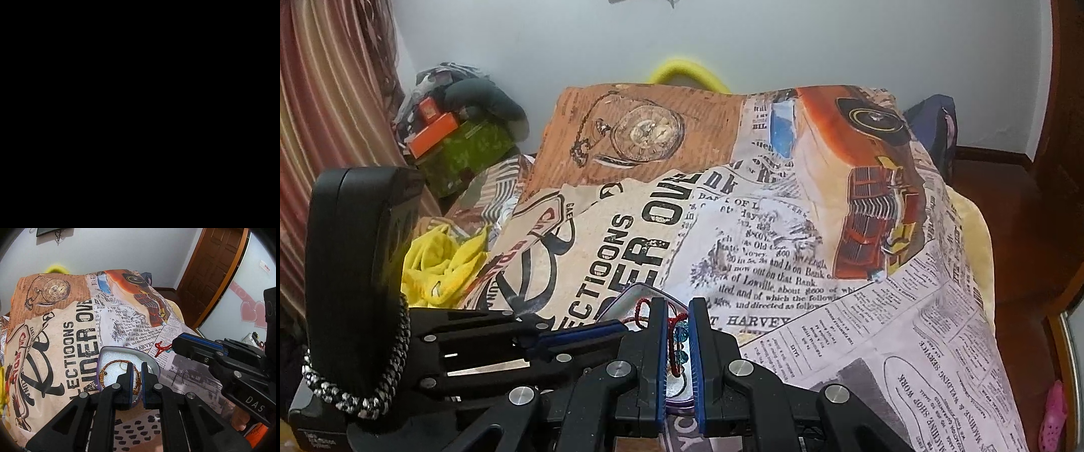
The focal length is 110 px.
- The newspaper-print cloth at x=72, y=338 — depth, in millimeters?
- 179 millimeters
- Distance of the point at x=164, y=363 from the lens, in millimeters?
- 206 millimeters
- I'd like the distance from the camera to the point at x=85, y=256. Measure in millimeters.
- 778 millimeters
